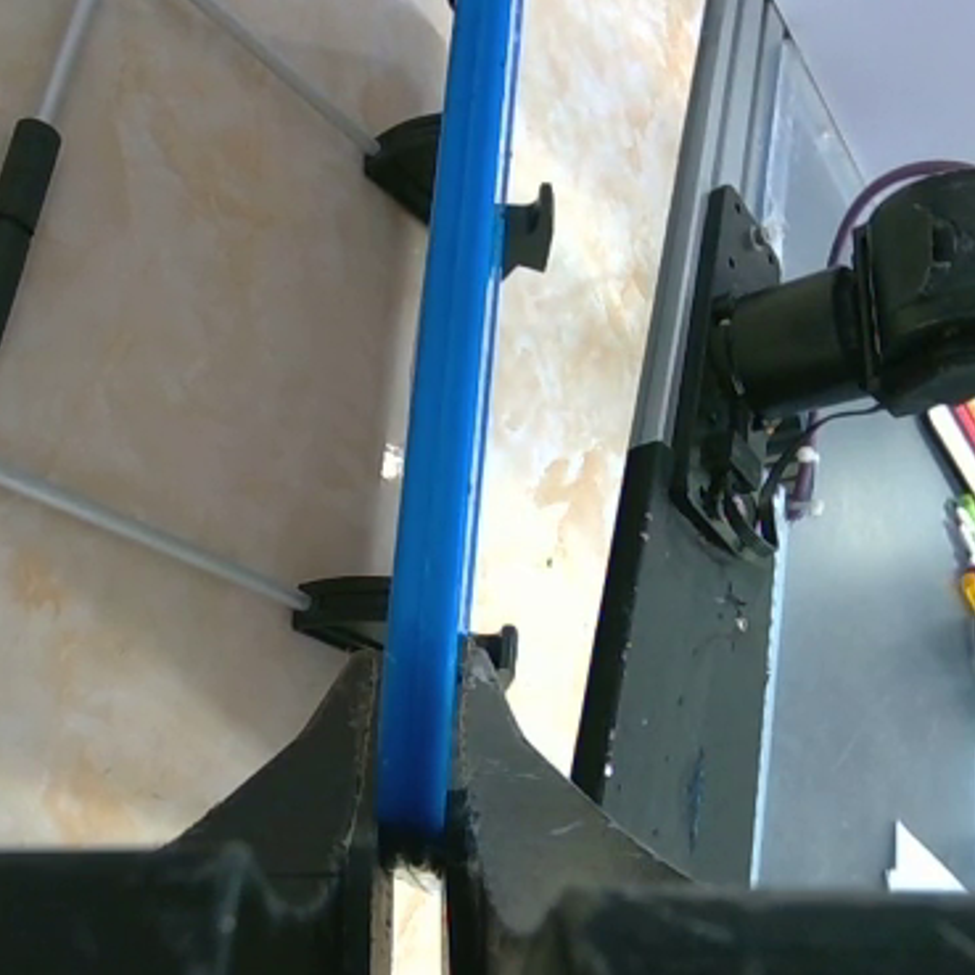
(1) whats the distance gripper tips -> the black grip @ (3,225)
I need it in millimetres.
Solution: 136 mm
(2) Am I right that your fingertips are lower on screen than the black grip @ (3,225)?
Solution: yes
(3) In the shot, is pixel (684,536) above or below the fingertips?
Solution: above
